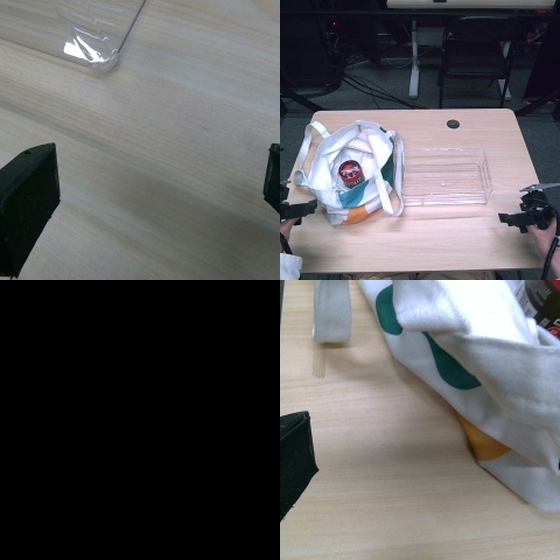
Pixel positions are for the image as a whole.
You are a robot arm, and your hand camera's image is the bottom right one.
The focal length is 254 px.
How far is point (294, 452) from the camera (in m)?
0.079
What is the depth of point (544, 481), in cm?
16.0
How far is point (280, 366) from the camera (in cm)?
19.3
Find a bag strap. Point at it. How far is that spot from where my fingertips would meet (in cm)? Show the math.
Where the fingertips would meet: pixel (441, 424), depth ≈ 11.2 cm
Bag strap: pixel (331, 309), depth ≈ 15.5 cm
Ahead = object depth − fingertip depth = 15.5 − 11.2 = 4.3 cm
Right of the fingertips ≈ -6.3 cm
Down from the fingertips ≈ -7.0 cm
Straight-line distance = √(ahead² + right² + down²) = √(4.3² + (-6.3)² + (-7.0)²) = 10.4 cm
